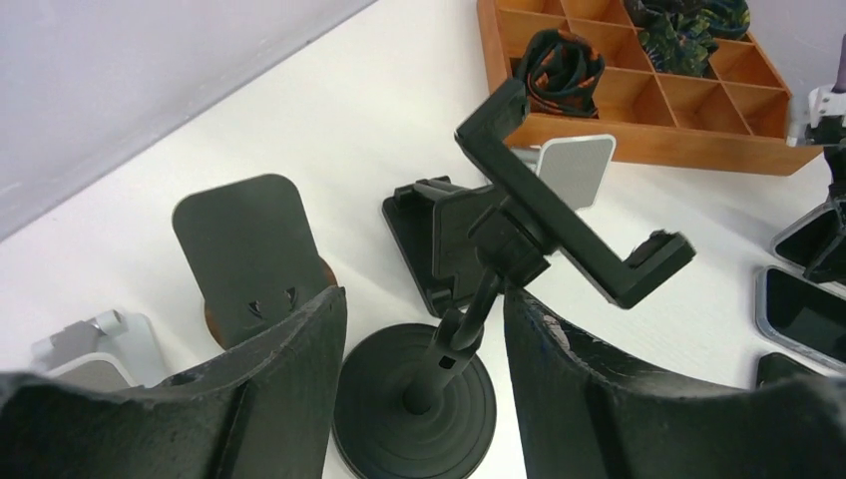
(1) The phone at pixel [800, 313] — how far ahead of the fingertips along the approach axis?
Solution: 106 mm.
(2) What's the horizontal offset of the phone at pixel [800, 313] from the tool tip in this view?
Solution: Right 328 mm.
